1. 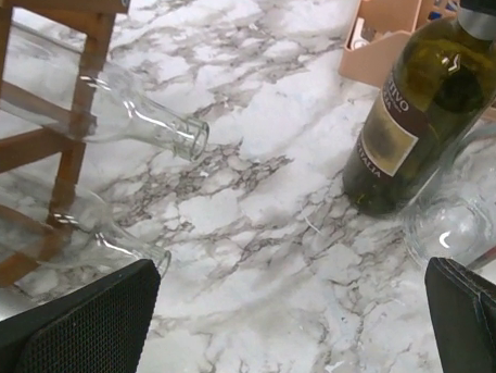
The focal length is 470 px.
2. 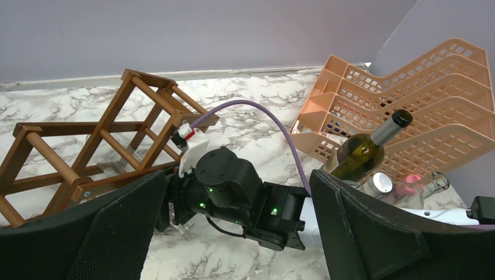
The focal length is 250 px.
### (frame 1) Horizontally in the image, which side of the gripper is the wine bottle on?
right

